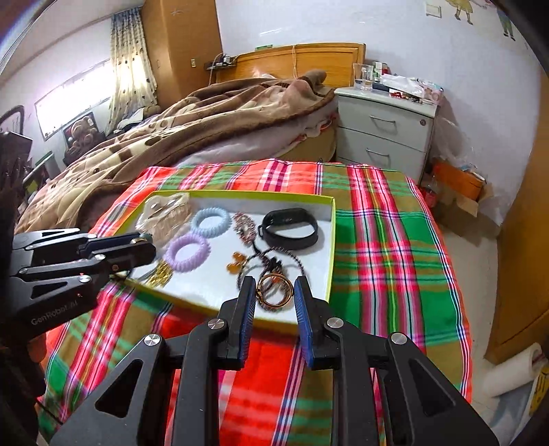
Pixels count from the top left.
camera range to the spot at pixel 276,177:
32 cm
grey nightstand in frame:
yes
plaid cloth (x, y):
384,240
